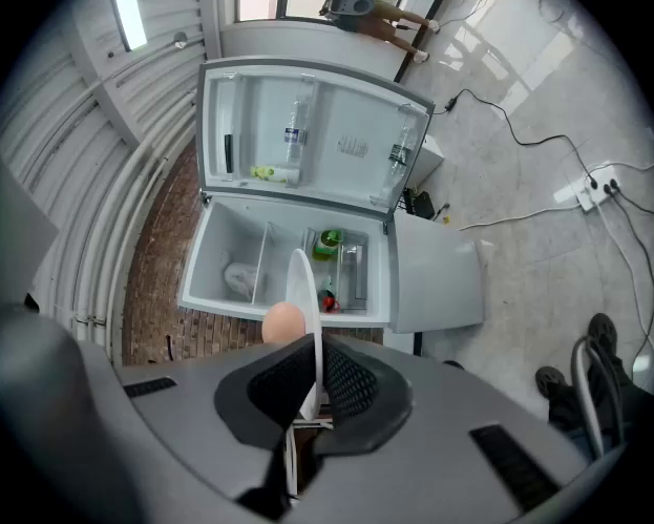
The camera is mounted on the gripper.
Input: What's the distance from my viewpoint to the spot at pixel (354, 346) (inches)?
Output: 3.5 inches
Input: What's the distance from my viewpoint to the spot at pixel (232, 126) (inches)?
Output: 13.7 inches
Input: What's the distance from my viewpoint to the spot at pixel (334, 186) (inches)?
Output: 21.2 inches
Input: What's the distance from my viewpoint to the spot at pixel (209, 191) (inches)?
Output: 20.2 inches
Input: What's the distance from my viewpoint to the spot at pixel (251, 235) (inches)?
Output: 36.1 inches
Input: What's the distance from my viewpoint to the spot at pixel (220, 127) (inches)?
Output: 14.3 inches
